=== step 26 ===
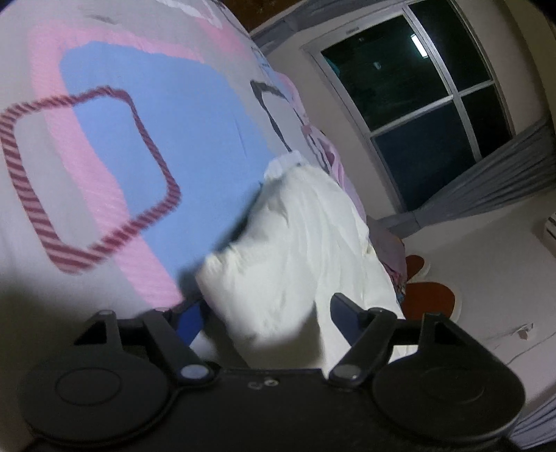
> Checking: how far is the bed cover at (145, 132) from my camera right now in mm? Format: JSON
{"value_mm": 137}
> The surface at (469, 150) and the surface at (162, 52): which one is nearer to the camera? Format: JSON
{"value": "surface at (162, 52)"}
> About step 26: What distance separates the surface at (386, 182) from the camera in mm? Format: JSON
{"value_mm": 1986}
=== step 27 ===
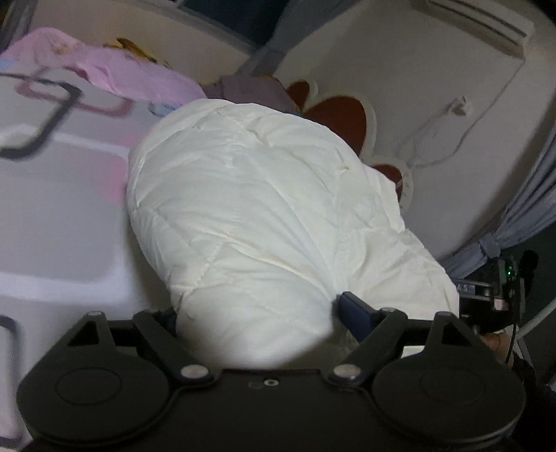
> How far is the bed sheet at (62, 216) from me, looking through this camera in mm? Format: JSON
{"value_mm": 171}
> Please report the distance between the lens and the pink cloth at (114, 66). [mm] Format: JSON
{"value_mm": 473}
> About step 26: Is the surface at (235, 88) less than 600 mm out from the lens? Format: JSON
{"value": true}
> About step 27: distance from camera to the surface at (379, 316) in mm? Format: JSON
{"value_mm": 104}
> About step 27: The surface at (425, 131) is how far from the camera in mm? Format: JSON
{"value_mm": 1199}
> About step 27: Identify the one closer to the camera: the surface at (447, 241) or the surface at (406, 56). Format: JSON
{"value": "surface at (447, 241)"}
